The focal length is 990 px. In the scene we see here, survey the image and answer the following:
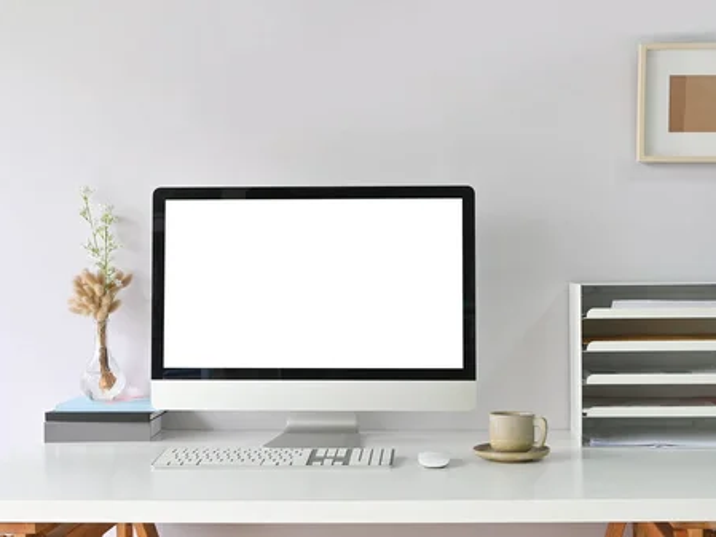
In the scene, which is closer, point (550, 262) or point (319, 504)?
point (319, 504)

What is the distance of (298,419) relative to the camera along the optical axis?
7.11 ft

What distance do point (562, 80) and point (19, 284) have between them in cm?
135

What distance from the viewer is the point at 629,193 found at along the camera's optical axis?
7.42 feet

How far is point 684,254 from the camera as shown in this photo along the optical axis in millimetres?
2256

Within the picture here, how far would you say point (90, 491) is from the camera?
5.56ft

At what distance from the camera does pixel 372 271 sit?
2057 millimetres

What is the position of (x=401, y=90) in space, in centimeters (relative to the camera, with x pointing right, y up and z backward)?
(10, 41, -228)

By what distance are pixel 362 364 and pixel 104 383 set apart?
609mm

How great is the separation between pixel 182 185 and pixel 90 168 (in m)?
0.22

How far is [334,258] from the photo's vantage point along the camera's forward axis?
6.77 feet

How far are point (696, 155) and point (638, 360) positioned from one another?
0.49m

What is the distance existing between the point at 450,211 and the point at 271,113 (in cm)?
53

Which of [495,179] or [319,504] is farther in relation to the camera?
[495,179]

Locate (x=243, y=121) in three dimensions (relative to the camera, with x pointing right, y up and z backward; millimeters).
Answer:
(-267, 342, -2310)

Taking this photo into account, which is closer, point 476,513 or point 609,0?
point 476,513

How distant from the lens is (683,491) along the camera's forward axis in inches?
64.6

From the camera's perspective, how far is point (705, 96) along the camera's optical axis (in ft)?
7.32

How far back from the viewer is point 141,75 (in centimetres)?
232

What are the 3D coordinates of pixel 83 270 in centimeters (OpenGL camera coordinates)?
(-63, 0, -228)

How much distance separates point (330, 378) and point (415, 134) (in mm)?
618
